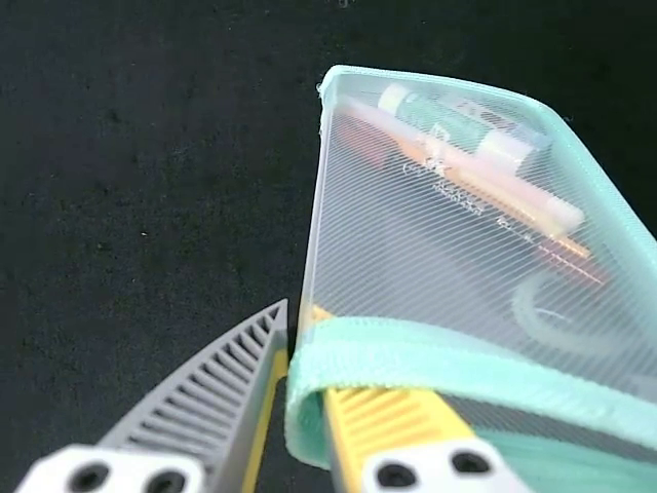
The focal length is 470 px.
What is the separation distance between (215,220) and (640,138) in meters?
0.24

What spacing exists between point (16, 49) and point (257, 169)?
158 mm

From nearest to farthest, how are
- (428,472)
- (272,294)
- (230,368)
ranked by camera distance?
(428,472), (230,368), (272,294)

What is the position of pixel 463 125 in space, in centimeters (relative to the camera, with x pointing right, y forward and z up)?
(7.1, 22.8, 5.6)

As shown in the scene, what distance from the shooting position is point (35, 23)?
272 millimetres

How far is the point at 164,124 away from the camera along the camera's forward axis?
26.8 centimetres

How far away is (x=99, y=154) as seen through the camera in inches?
10.59

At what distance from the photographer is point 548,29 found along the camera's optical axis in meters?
0.26

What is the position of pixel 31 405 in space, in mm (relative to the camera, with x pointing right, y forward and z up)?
(-164, 268, -94)

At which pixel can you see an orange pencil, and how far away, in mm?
[534, 231], 196 mm

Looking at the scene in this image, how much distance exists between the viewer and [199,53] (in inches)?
10.55

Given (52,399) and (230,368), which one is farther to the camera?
(52,399)

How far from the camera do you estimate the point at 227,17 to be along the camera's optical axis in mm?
268

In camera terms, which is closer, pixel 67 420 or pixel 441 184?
pixel 441 184

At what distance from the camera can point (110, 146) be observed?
26.9 centimetres

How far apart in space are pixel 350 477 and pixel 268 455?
20.9 cm

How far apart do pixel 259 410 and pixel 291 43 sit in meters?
0.22

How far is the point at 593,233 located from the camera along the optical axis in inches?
7.39
